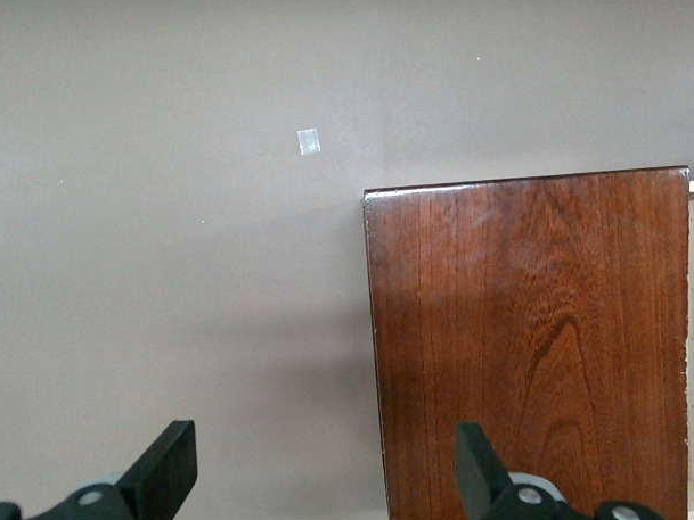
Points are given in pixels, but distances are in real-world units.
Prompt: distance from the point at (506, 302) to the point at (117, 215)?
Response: It comes to 18.8 inches.

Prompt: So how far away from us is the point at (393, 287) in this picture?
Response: Looks like 13.9 inches.

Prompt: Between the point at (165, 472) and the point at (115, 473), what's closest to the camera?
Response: The point at (165, 472) is nearer.

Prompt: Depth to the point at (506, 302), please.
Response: 13.9 inches or so.

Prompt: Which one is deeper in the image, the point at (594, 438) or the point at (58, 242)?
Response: The point at (58, 242) is further away.

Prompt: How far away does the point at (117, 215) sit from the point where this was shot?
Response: That's 22.1 inches.

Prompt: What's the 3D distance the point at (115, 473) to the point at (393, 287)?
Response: It's about 19.9 inches.

